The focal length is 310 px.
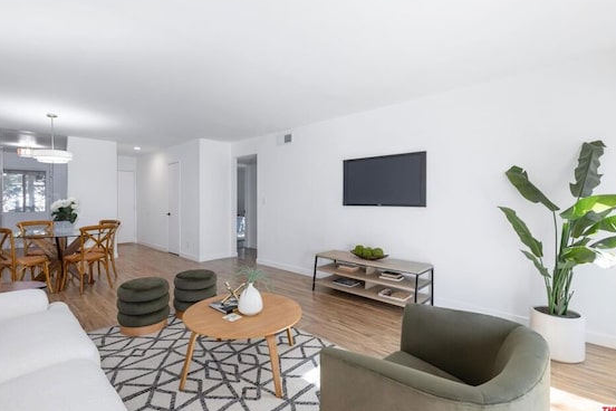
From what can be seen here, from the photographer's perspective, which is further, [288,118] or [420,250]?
[288,118]

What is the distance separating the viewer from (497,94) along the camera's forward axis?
3.22m

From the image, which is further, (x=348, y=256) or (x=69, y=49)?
(x=348, y=256)

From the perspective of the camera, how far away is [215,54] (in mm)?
2538

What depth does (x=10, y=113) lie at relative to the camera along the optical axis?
4.08m

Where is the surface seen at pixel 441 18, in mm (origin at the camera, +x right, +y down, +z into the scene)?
(889, -1257, 2119)

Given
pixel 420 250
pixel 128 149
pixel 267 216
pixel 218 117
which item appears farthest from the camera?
pixel 128 149

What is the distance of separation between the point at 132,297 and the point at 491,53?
12.2 ft

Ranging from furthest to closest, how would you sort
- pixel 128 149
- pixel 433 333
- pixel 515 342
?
pixel 128 149 → pixel 433 333 → pixel 515 342

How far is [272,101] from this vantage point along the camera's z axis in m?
3.78

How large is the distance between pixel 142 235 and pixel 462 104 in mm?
7861

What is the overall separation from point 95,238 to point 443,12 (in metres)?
4.89

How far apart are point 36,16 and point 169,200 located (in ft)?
17.7

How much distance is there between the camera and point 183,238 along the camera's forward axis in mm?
6480

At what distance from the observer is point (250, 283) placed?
7.19 ft

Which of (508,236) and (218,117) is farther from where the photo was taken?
(218,117)

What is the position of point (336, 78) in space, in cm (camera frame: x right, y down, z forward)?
(28, -128, 313)

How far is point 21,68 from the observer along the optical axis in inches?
106

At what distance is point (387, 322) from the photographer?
10.6 ft

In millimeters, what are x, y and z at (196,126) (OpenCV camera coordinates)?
(-1845, -1297, 4998)

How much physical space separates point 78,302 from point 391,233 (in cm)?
393

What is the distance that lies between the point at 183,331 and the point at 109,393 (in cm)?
161

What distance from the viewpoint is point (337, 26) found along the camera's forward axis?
2179 mm
